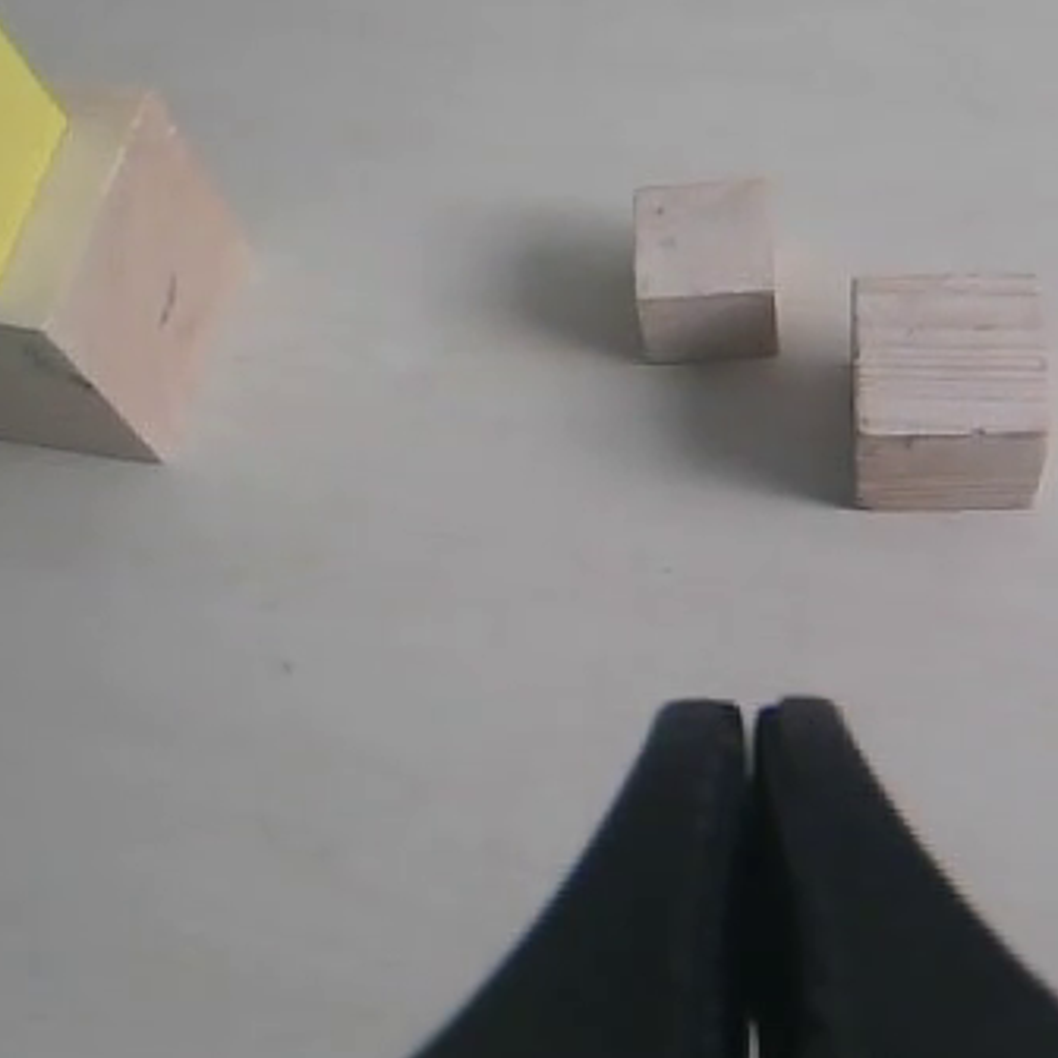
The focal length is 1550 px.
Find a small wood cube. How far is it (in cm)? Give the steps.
Pixel: (946, 344)
Edges: (950, 275), (950, 508)
Size in the image = 508 - 275 = 233 px
Real size ≈ 6.6 cm
Distance = focal length × real size / size in the image = 1550 × 6.6 / 233 = 43.9 cm
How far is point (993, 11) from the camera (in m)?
0.53
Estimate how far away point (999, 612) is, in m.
0.43
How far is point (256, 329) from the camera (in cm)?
49.0
